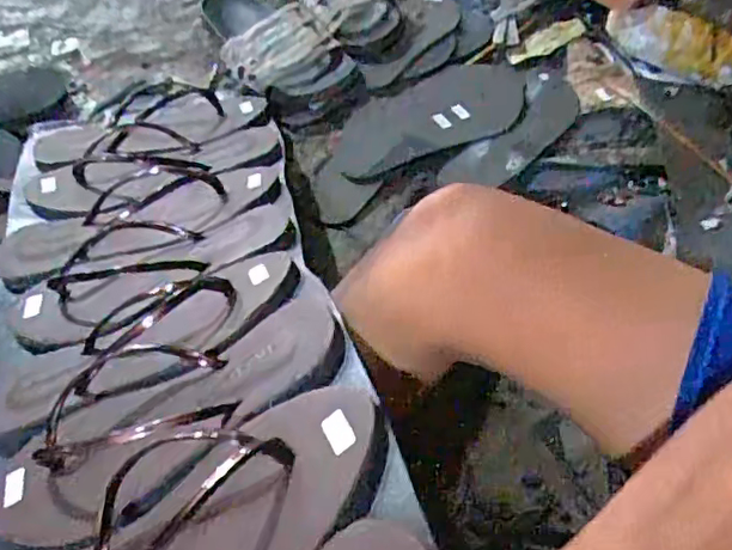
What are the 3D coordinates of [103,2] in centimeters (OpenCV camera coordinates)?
(-32.6, -33.9, 90.1)

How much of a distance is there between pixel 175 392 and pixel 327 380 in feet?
0.346

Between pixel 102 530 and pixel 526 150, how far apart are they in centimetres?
56.8

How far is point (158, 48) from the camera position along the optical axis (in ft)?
2.859

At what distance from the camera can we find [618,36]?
853 mm

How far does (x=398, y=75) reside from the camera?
795 mm

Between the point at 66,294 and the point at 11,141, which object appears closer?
the point at 66,294

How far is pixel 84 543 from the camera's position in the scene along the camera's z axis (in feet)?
1.263

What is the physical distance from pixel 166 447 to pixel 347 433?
0.109 m

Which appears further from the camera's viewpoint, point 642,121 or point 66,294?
point 642,121

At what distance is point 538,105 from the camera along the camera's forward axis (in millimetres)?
796

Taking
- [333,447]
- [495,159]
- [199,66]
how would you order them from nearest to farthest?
[333,447] → [495,159] → [199,66]

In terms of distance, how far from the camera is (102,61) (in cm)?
86.7

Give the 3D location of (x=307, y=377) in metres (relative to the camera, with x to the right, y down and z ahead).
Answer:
(-0.032, 0.058, 0.390)

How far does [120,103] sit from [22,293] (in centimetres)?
31.1

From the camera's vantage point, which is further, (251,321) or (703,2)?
(703,2)

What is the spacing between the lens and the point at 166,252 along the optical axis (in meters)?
0.568

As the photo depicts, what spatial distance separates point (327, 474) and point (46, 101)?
0.658 meters

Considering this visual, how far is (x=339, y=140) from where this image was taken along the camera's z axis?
759mm

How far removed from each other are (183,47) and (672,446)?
0.701 metres

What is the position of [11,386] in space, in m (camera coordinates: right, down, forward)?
(-0.253, 0.081, 0.507)

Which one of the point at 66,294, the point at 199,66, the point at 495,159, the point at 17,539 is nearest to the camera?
the point at 17,539

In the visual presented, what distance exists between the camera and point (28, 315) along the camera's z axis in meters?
0.558
